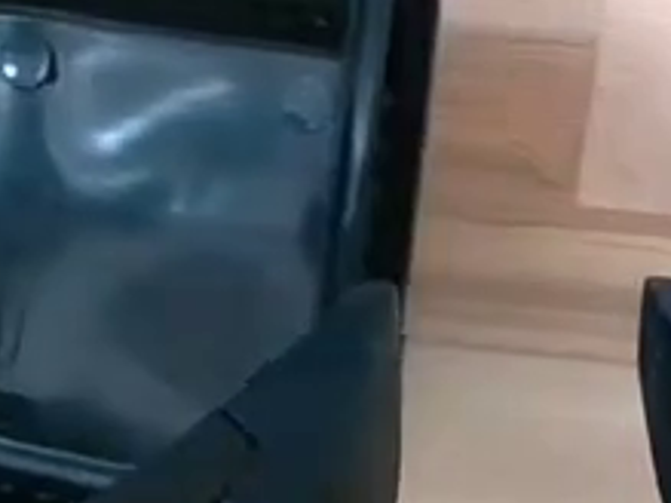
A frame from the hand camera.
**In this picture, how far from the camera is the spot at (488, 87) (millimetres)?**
It's about 196 mm away.

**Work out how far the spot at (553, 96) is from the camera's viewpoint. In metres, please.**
About 0.195 m from the camera.

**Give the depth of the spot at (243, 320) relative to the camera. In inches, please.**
8.2 in, roughly.

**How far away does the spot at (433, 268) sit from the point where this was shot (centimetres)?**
It's about 20.5 cm away.

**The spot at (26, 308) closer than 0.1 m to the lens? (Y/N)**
N

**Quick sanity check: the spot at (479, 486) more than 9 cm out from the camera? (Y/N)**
Y

